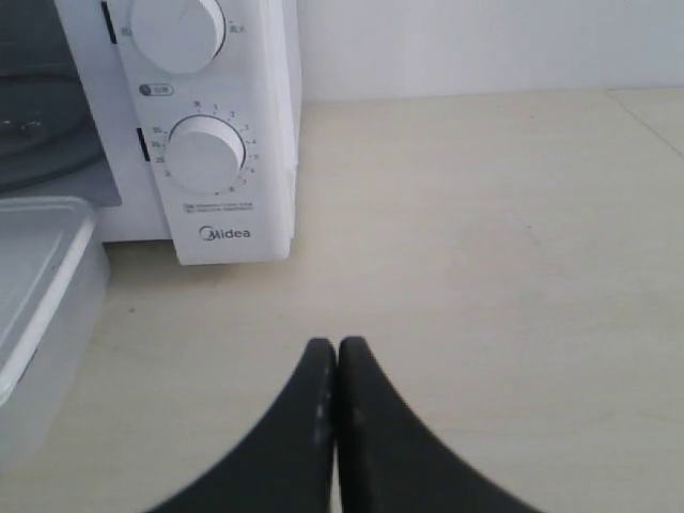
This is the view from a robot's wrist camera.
**How far should the jaws open to grab the dial panel at (208, 150)? Tell me briefly.**
roughly 4.6 centimeters

**How far is the dial panel at (208, 150) from where the picture was taken? Tell me briefly.**
Its depth is about 31.4 centimeters.

**dist the dial panel at (208, 150) to the container at (37, 299)? Tell me briefly.**
Somewhere around 12.5 centimeters.

